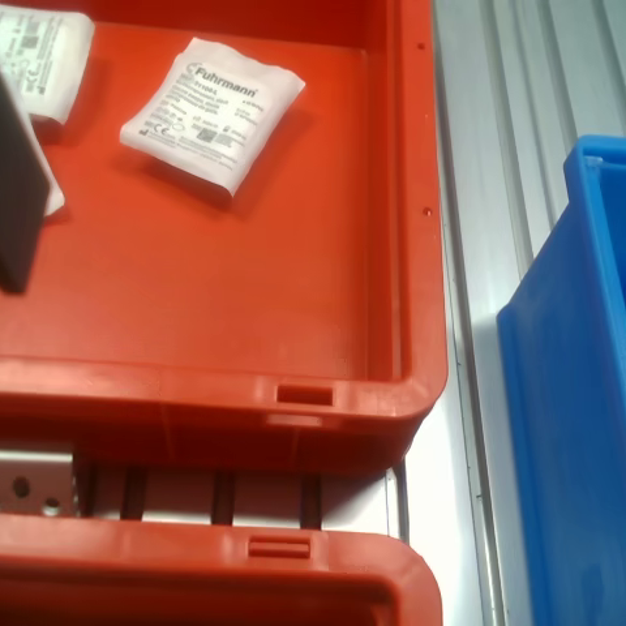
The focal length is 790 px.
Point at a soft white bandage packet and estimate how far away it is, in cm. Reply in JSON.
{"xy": [208, 123], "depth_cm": 42.7}
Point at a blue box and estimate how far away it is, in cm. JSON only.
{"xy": [599, 537], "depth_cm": 29.1}
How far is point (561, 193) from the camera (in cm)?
47.0
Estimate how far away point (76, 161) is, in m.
0.437
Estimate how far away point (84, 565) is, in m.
0.261
